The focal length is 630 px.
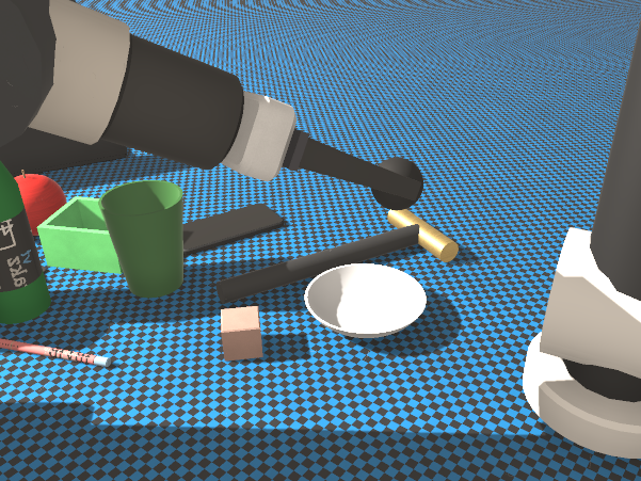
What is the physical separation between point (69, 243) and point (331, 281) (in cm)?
30.5

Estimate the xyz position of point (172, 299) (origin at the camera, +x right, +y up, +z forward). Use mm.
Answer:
(-161, -64, 686)

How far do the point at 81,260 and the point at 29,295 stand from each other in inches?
3.74

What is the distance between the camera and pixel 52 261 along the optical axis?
745 mm

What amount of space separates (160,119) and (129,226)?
0.305 m

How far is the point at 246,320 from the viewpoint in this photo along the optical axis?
591 mm

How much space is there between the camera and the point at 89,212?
0.792 m

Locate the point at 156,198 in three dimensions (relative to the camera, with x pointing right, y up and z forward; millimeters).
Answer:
(-183, 46, 703)

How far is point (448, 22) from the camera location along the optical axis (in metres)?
1.938

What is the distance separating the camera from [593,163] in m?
0.986

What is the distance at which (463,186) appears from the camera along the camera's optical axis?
3.027 ft

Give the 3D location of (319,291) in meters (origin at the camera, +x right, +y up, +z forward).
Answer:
(-0.001, -0.054, 0.663)

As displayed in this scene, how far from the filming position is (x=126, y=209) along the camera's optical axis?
2.285 feet

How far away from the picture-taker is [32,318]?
0.659 metres

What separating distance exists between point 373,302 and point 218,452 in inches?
9.44

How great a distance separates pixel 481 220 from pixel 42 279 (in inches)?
21.09

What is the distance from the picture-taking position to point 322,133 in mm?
1120
